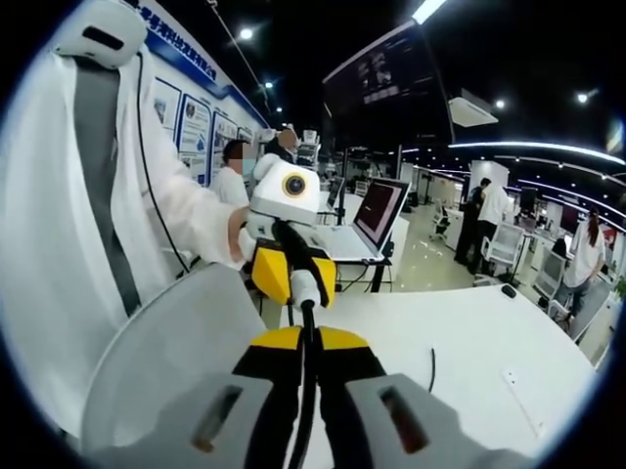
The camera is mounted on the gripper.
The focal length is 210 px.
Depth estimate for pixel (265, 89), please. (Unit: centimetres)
roughly 304.1 cm
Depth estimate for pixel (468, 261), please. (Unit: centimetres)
roughly 283.1 cm
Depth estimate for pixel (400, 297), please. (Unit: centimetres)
roughly 65.2 cm
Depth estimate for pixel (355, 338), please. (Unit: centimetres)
roughly 9.1 cm
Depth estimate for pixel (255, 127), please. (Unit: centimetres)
roughly 354.9 cm
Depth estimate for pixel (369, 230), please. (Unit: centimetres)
roughly 70.7 cm
